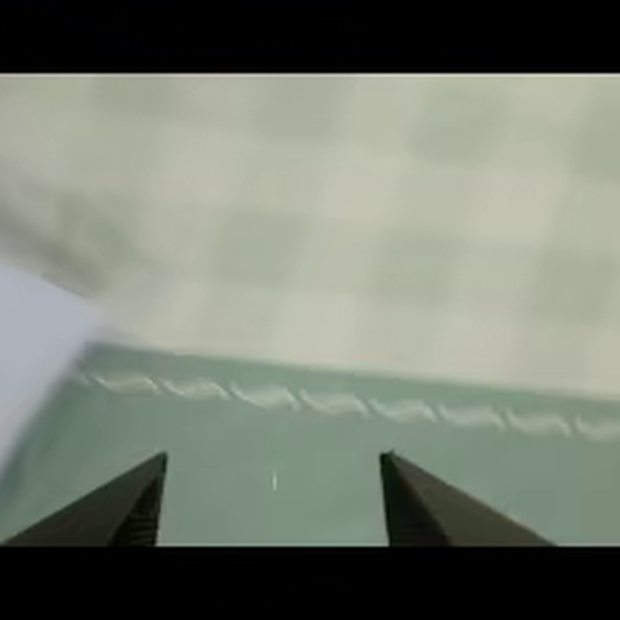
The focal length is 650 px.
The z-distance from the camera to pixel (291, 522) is fourteen inches.
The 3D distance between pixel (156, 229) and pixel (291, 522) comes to seven inches.
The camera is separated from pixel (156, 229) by thirteen inches.
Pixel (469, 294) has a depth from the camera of fourteen inches.
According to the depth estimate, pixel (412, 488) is seven inches from the camera.
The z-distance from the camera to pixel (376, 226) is thirteen inches.
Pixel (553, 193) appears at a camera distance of fourteen inches.
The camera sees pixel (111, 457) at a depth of thirteen inches.
